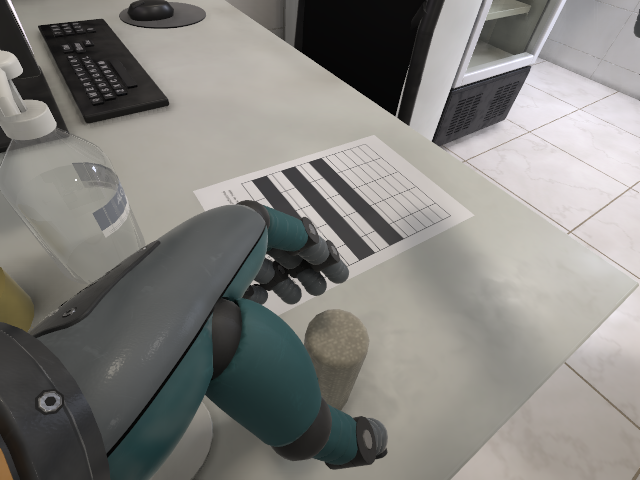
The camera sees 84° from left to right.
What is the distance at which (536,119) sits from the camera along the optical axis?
2.237 metres

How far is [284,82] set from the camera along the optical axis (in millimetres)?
671

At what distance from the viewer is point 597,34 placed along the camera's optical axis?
2602 millimetres

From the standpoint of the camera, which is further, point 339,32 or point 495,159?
point 495,159

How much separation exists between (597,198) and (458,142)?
2.360 ft

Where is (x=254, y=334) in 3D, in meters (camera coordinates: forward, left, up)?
(0.096, 0.018, -0.025)

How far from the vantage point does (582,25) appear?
265.3 cm

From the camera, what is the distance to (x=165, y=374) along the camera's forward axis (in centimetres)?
7.5

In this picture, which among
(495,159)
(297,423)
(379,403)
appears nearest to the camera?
(297,423)

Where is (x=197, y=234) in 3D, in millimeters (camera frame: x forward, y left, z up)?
(109, 38, 2)

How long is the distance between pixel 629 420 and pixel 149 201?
1394 mm

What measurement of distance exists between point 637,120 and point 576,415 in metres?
2.274

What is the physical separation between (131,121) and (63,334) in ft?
1.839

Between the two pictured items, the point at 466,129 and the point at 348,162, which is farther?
the point at 466,129

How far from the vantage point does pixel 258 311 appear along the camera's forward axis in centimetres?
10.1

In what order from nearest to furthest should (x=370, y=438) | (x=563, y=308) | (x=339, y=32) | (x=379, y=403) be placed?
(x=370, y=438) < (x=379, y=403) < (x=563, y=308) < (x=339, y=32)

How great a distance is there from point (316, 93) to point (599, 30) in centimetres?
307.4

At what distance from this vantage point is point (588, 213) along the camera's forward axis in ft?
5.444

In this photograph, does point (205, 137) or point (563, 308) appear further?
point (205, 137)

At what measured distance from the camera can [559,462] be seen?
3.125 feet

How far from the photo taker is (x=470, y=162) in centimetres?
186.1

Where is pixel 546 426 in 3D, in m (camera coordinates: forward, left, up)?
(1.011, -0.644, -0.530)

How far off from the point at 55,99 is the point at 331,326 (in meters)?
0.614
